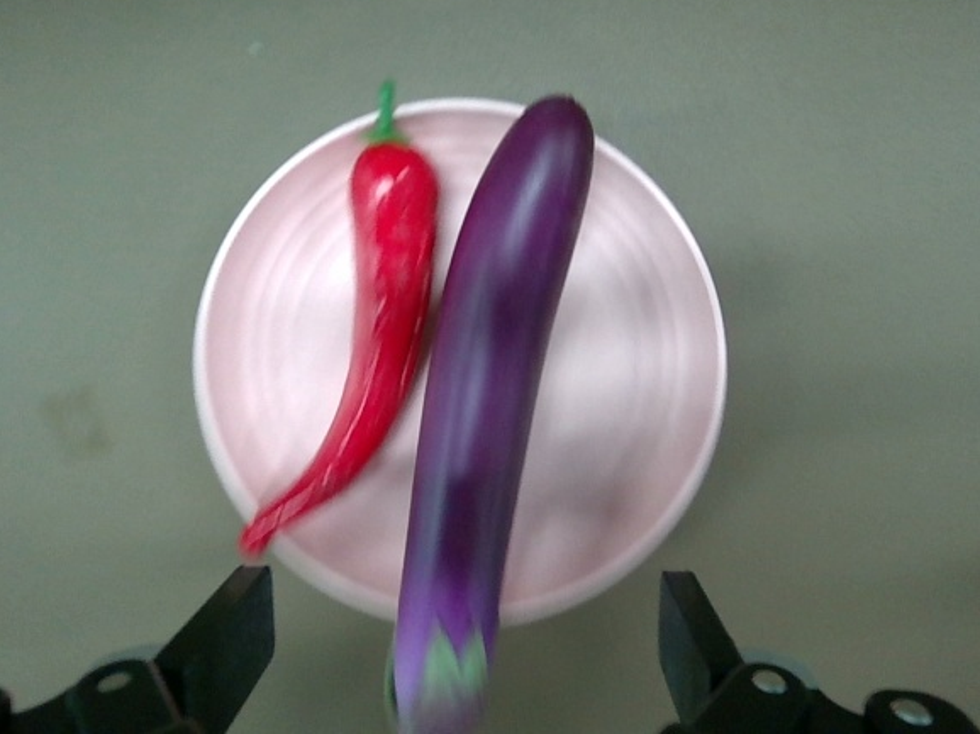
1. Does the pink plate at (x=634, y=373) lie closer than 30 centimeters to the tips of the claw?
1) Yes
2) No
1
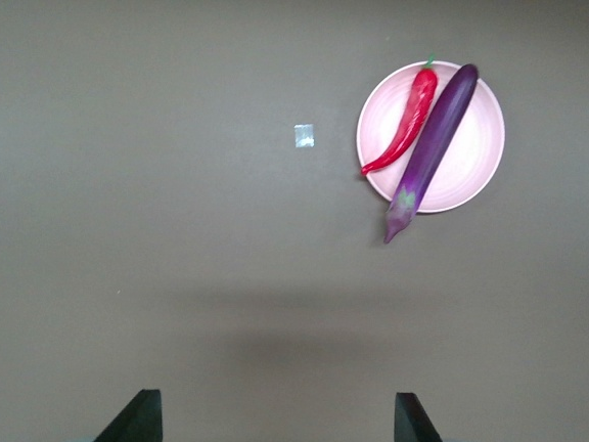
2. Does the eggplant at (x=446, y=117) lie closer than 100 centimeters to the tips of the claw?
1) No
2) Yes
2
